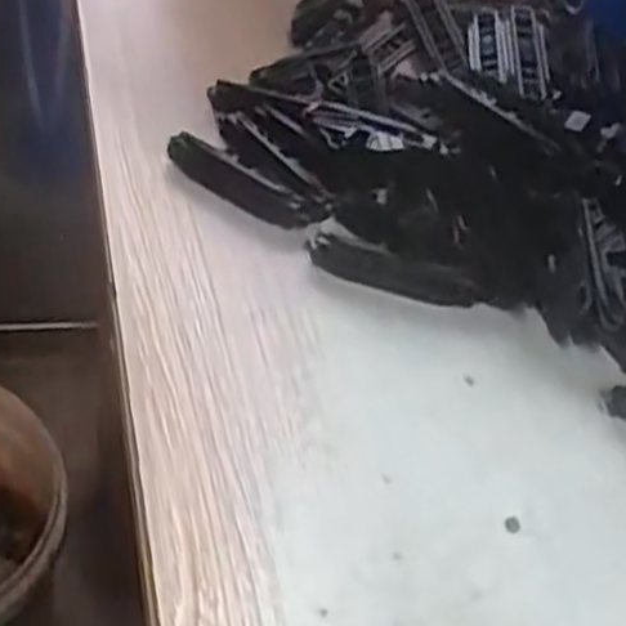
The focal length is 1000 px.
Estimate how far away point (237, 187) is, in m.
0.48
